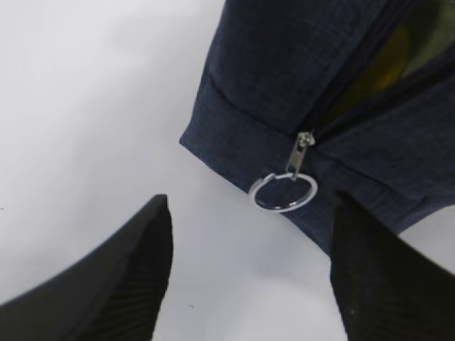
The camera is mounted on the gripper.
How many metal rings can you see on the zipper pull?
One
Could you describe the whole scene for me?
A dark navy fabric bag or pouch lies on a plain whitish surface, with its zipper partly open and a metal ring on the zipper pull. Something yellowish shows through the opening. Two dark, blurry gripper fingers reach in from the bottom of the view.
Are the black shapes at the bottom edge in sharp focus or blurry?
Blurry
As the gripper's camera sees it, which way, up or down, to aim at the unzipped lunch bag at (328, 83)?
Up.
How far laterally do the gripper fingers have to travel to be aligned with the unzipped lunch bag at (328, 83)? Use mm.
Right: 27 mm.
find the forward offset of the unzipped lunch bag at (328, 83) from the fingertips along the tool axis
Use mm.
24 mm.
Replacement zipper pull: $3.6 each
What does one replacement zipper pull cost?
$3.6
